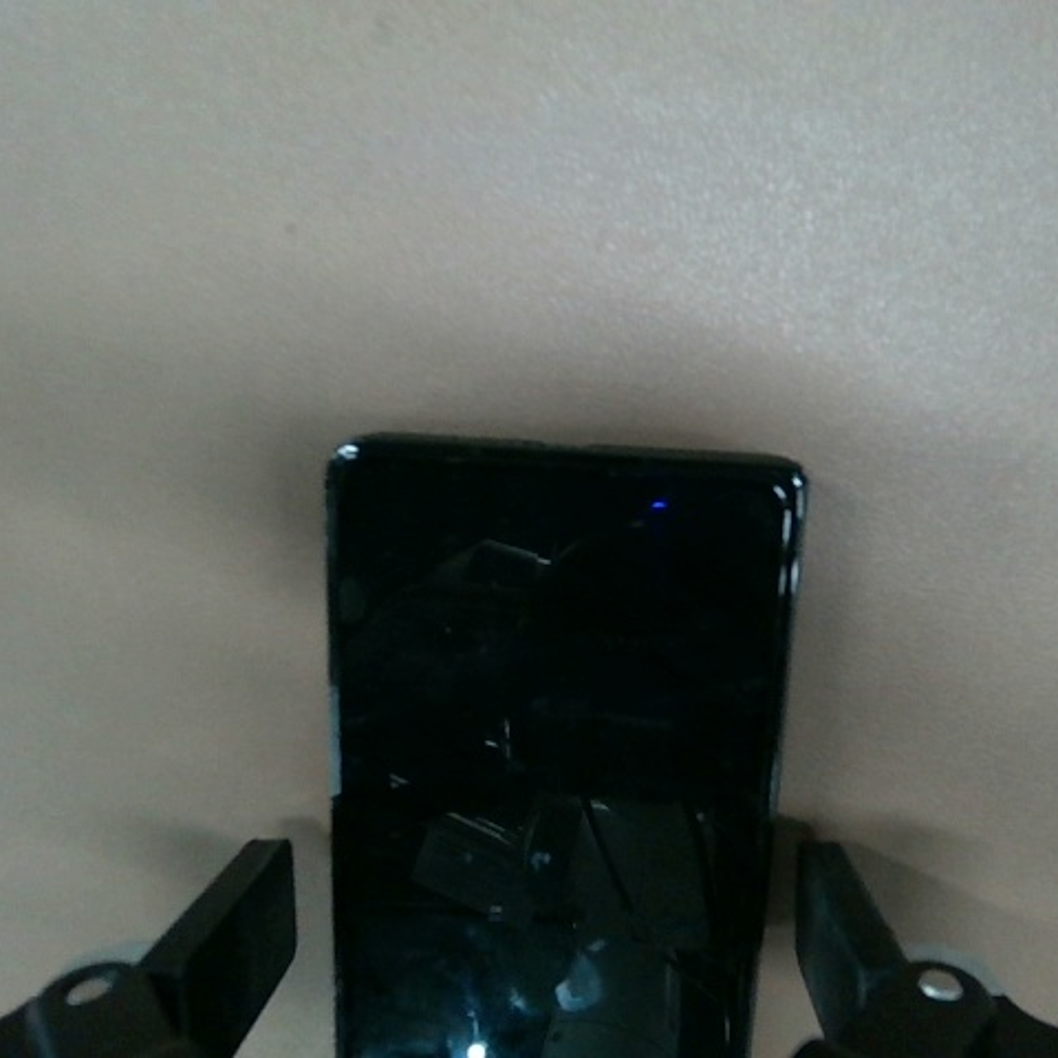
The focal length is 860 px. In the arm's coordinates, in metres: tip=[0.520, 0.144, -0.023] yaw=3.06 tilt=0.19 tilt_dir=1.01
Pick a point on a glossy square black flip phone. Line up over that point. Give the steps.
Glossy square black flip phone: at (560, 618)
Where the gripper would land: (546, 861)
Offset right in the picture ~ 0.007 m
Offset up in the picture ~ 0.059 m
Picture right, in the arm's axes = (cos(yaw), sin(yaw)) = (cos(3.06), sin(3.06)) = (-0.997, 0.082)
Picture up, in the arm's axes = (-sin(yaw), cos(yaw)) = (-0.082, -0.997)
Move = offset right * picture right + offset up * picture up = 0.007 * (-0.997, 0.082) + 0.059 * (-0.082, -0.997) = (-0.012, -0.058) m
Target = tip + move = (0.520, 0.144) + (-0.012, -0.058) = (0.508, 0.086) m
Length of the move = sqrt((-0.012)**2 + (-0.058)**2) = 0.059 m
Lined up already (within 0.02 m)? 0.059 >= 0.02, so no
